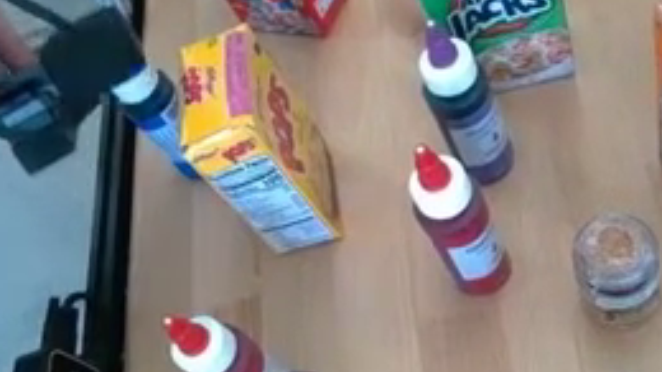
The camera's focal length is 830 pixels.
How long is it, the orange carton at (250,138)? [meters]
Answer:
approx. 0.135 m
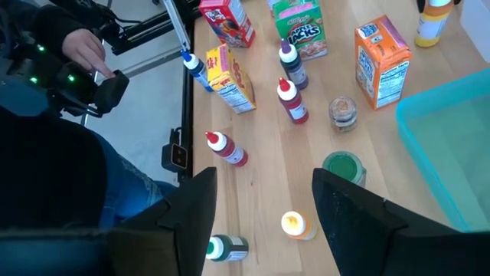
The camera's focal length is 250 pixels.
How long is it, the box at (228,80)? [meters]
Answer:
approx. 0.135 m
